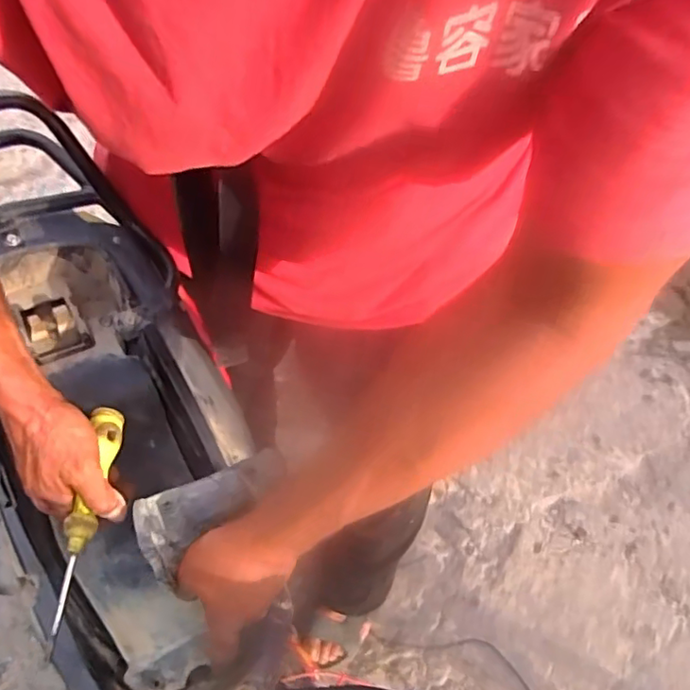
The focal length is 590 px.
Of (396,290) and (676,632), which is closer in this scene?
(396,290)

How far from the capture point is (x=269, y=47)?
0.813 ft

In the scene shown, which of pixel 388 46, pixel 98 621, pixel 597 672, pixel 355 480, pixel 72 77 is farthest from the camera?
pixel 597 672

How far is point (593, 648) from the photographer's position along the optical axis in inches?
44.62

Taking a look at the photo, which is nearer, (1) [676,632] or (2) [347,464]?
(2) [347,464]

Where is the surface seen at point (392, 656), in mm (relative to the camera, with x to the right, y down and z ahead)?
(88, 597, 1059)

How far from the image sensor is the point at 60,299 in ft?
1.863

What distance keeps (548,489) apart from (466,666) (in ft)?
1.520

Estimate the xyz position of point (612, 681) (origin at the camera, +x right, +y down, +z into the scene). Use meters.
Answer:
(0.494, 0.641, 1.099)

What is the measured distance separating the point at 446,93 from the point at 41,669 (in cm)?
116.7

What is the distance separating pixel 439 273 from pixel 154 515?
325 mm

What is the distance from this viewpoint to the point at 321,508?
0.373 meters

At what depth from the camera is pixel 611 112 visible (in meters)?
0.234

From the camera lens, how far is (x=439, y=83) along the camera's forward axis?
0.262m

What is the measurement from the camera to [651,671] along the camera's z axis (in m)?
1.117

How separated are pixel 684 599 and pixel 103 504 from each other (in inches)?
49.31

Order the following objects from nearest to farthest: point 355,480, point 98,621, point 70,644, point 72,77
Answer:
point 72,77, point 355,480, point 70,644, point 98,621

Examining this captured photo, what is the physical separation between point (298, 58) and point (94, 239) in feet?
1.400

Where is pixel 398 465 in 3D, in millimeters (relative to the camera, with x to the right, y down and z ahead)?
(29, 74, 350)

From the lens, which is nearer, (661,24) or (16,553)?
(661,24)

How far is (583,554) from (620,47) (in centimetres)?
124.8

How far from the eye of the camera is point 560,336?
0.305 meters

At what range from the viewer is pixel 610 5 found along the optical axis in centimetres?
22.5
